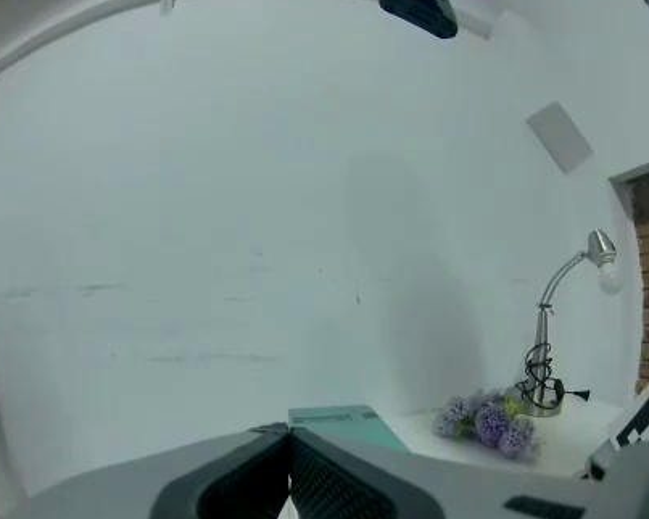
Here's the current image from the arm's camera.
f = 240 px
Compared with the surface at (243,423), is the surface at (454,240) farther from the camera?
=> Yes.
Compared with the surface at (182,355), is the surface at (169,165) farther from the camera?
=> Yes.
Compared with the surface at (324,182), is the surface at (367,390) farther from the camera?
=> No.
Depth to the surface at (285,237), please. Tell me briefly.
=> 47.2 centimetres.
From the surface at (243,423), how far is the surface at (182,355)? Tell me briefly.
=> Estimated: 18.1 centimetres.
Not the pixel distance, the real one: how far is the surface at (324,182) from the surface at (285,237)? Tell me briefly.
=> Just about 14.3 centimetres.
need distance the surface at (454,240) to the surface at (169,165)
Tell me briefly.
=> roughly 64.5 centimetres
